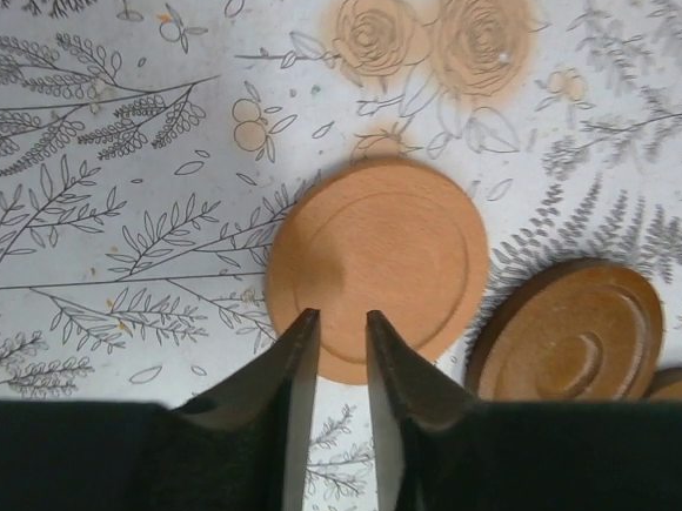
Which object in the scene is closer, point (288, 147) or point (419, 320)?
point (288, 147)

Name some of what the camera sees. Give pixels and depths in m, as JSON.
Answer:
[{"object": "dark coaster", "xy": [567, 330], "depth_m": 0.207}, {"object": "pale coaster", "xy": [376, 260], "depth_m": 0.169}]

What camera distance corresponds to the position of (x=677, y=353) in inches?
9.86

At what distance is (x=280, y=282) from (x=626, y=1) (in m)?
0.17

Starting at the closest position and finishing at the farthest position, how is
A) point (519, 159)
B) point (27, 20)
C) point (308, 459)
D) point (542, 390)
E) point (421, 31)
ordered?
point (308, 459) → point (27, 20) → point (421, 31) → point (519, 159) → point (542, 390)

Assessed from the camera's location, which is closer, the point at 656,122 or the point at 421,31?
the point at 421,31

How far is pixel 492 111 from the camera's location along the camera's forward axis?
17.0 centimetres

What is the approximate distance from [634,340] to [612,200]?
0.242ft

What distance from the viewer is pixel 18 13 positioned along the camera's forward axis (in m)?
0.12

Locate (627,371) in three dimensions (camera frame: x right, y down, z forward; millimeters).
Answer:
(146, 59, 227)

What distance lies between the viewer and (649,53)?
0.598 ft

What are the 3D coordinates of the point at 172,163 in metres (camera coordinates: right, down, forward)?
(-0.053, -0.029, 0.144)

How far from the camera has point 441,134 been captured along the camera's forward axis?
16.7cm

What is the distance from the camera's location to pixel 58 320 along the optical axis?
0.15 metres

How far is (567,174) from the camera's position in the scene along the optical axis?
0.621 ft

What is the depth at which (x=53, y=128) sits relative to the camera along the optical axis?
0.13 meters

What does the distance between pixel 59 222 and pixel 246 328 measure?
0.07m
